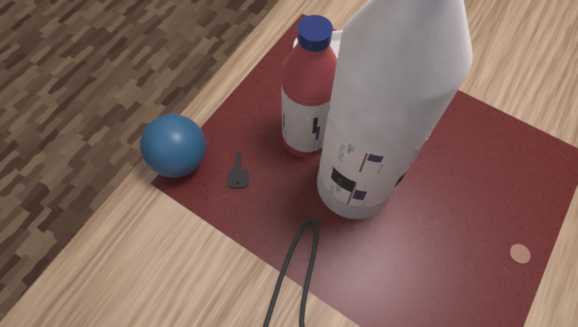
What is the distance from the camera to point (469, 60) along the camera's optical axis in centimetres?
26.4

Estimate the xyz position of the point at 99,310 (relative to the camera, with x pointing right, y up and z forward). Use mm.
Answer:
(-194, -151, 419)

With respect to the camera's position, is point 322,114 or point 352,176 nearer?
point 352,176

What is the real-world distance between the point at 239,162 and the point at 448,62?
297 mm

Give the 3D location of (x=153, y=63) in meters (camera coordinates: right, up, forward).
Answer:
(-0.460, 0.342, 1.392)

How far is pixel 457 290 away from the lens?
0.430 meters

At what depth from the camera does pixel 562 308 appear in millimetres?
423

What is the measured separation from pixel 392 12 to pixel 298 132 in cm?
22.6

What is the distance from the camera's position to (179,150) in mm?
432

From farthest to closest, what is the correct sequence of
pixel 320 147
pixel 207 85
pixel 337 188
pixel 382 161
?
pixel 207 85
pixel 320 147
pixel 337 188
pixel 382 161

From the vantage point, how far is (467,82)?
1.807ft

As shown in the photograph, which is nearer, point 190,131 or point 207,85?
point 190,131

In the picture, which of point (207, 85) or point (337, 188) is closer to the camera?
point (337, 188)

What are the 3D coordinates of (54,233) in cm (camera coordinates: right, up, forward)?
(-64.4, -19.2, 112.6)

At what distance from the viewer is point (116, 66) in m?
1.384

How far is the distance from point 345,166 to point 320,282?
0.465ft

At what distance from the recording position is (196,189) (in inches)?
18.86

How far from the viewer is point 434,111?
0.276 metres

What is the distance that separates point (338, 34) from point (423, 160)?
21.1 cm

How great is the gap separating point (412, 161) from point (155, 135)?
25.9 cm

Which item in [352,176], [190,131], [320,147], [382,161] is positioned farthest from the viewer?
[320,147]

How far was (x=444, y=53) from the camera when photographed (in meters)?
0.241

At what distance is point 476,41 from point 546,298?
1.155 feet
